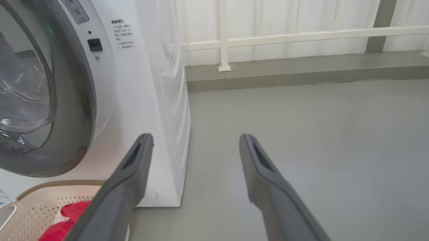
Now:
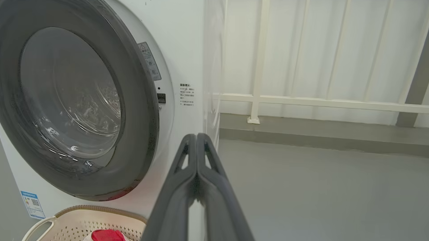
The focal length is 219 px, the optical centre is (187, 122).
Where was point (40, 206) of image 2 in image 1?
[3, 193]
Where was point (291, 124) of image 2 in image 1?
[263, 66]
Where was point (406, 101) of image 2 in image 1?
[374, 25]
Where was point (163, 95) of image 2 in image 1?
[97, 40]
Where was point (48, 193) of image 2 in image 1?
[6, 179]
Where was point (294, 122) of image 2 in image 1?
[266, 64]
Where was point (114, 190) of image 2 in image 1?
[69, 160]
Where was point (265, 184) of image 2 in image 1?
[241, 129]
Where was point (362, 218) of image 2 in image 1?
[337, 145]
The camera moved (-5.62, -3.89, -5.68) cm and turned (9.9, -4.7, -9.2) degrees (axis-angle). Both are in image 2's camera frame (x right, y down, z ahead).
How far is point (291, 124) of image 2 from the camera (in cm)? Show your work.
In image 1: (263, 66)
Lens distortion: small
Corrected for the turn = (263, 66) rotated by (-9.9, 4.7, 9.2) degrees = (287, 118)
Parallax in y = 118 - 124 = -6 px, too small to triangulate
Depth by eye ≈ 136.7 cm
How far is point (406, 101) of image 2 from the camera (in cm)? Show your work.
In image 1: (374, 25)
Lens distortion: too large to triangulate
Depth by eye ≈ 127.1 cm
